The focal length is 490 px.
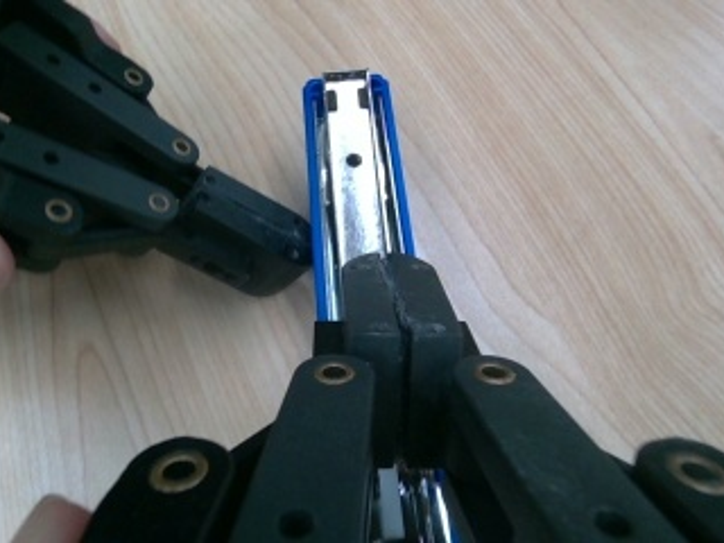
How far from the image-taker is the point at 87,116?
11.4cm

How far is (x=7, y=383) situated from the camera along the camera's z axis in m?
0.141

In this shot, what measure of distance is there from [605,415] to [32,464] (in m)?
0.159

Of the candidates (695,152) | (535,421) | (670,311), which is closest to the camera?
(535,421)

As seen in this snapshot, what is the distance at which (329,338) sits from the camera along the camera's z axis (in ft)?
0.271

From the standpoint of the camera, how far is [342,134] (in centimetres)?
11.6

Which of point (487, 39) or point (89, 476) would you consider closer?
point (89, 476)

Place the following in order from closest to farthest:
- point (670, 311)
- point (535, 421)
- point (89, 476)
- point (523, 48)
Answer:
point (535, 421), point (89, 476), point (670, 311), point (523, 48)

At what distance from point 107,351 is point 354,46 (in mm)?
149

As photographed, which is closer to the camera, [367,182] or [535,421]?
[535,421]

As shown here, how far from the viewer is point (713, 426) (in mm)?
137

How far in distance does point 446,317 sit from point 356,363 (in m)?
0.016

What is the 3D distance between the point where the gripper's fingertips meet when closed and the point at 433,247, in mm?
54

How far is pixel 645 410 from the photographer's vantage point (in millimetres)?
139

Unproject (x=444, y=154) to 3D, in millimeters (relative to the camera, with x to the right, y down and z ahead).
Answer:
(29, -42, 177)

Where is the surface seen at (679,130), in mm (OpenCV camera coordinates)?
(116, -52, 183)

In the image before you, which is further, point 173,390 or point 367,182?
point 173,390

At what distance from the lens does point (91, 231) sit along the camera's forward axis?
0.348 feet

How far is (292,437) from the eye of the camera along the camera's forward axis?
57 millimetres

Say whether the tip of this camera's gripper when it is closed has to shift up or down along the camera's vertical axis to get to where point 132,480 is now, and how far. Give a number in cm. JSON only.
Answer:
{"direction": "down", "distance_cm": 1.7}

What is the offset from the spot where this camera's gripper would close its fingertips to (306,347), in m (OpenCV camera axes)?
(-0.021, 0.016, 0.034)

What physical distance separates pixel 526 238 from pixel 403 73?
83mm

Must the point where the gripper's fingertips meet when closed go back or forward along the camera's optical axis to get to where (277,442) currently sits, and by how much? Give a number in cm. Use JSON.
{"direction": "back", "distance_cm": 5.6}

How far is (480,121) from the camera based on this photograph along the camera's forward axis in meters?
0.184

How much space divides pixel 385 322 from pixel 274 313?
0.079m

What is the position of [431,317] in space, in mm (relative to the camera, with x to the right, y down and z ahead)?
(11, 7, 77)

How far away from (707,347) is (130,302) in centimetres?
17.5
